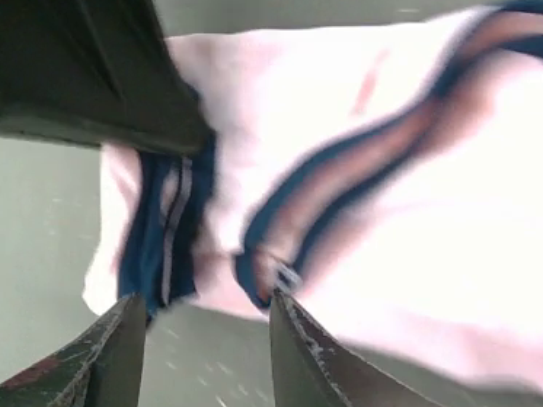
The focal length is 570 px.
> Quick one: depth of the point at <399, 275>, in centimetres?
17.0 centimetres.
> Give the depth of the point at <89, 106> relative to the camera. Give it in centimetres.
14.7 centimetres.
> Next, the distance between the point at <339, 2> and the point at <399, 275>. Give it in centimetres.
8.3 centimetres.
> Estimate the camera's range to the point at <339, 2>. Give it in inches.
6.9 inches.
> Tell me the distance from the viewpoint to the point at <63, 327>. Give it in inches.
9.5 inches.
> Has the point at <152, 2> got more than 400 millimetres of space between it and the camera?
No.
